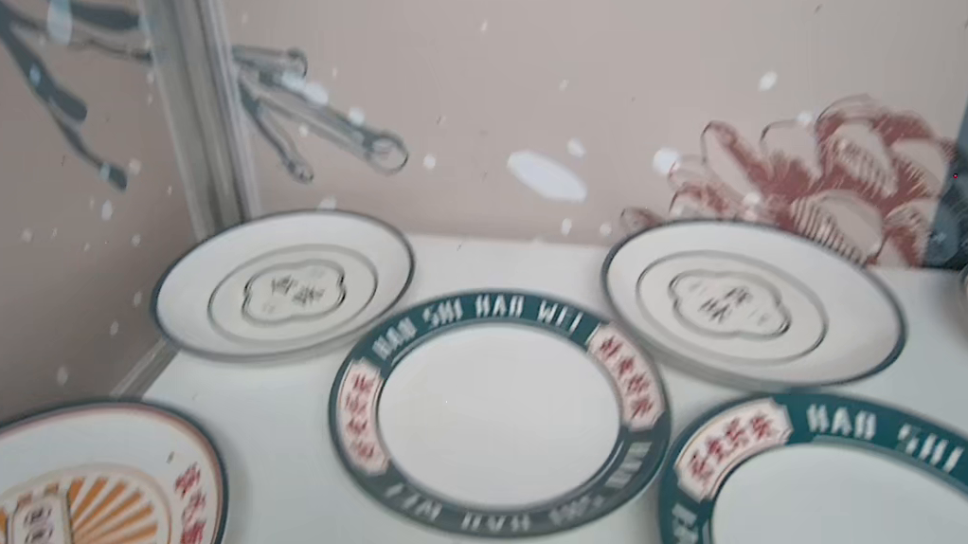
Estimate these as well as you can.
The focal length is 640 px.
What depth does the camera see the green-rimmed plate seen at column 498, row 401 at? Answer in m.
Maybe 0.359 meters.
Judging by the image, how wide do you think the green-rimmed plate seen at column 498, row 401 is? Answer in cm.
Roughly 17.8 centimeters.
